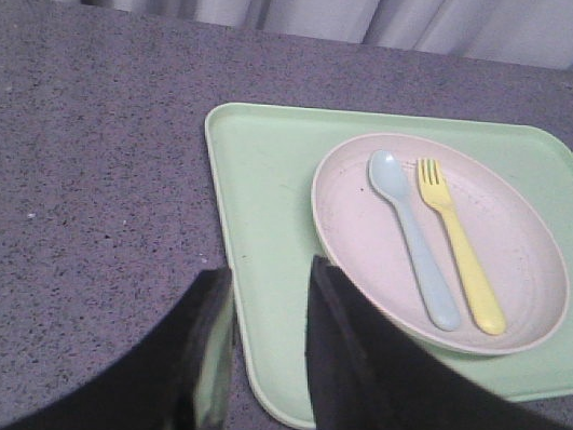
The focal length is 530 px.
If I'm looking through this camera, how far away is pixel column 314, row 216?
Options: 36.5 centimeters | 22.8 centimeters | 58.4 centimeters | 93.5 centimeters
36.5 centimeters

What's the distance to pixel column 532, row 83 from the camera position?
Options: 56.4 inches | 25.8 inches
25.8 inches

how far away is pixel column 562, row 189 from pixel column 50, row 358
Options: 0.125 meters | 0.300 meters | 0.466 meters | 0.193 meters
0.466 meters

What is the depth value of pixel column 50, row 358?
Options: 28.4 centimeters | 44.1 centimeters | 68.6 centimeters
28.4 centimeters

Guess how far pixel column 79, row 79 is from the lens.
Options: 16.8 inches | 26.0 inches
16.8 inches

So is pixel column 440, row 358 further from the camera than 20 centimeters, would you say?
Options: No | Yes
Yes

